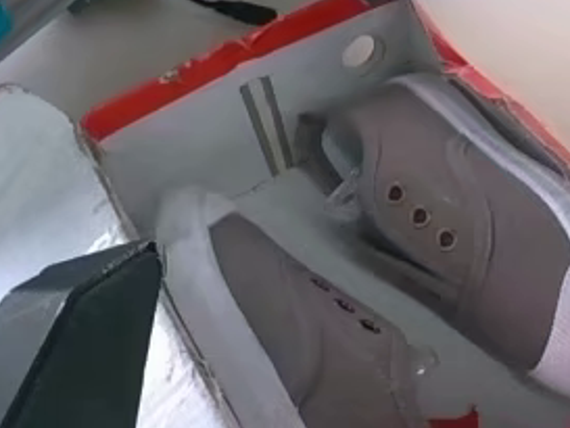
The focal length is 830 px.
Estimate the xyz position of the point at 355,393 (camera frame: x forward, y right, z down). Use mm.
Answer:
(267, 24, 59)

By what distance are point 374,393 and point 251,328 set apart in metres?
0.05

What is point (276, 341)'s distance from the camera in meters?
0.28

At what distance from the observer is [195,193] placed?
316mm

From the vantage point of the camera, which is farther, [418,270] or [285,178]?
[285,178]

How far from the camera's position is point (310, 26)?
0.34m

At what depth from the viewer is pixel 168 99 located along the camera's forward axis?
33.8 centimetres

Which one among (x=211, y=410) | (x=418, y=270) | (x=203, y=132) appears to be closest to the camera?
(x=211, y=410)

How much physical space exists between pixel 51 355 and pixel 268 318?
208mm

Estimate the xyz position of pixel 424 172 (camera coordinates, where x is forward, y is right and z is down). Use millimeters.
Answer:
(294, 51, -15)

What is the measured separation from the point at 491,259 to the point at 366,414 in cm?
6.7

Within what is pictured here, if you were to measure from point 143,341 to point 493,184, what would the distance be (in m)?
0.20

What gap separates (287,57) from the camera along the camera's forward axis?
0.34m

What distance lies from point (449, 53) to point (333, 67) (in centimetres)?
5.9

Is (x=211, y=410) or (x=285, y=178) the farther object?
(x=285, y=178)

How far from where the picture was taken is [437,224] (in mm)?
287

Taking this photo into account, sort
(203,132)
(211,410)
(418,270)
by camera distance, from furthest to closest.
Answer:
(203,132) → (418,270) → (211,410)

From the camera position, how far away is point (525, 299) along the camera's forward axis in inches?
10.40

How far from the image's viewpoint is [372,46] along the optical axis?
346 millimetres

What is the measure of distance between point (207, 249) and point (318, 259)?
2.74 inches

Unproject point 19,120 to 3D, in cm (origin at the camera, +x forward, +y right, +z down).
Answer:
(32.2, -9.9, -3.5)

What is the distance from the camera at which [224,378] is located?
0.27 metres
